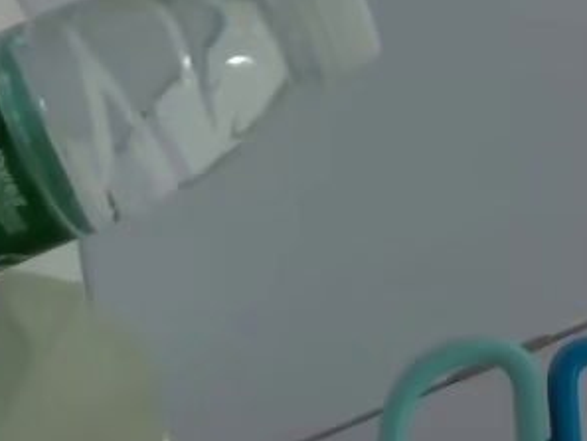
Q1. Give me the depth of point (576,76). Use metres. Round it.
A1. roughly 0.64 metres

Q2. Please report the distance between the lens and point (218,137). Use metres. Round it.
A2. roughly 0.31 metres

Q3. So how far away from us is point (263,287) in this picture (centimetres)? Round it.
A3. roughly 61 centimetres

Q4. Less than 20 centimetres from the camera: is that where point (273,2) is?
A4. no

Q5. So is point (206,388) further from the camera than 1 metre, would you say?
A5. no

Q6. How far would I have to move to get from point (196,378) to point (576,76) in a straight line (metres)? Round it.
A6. roughly 0.26 metres

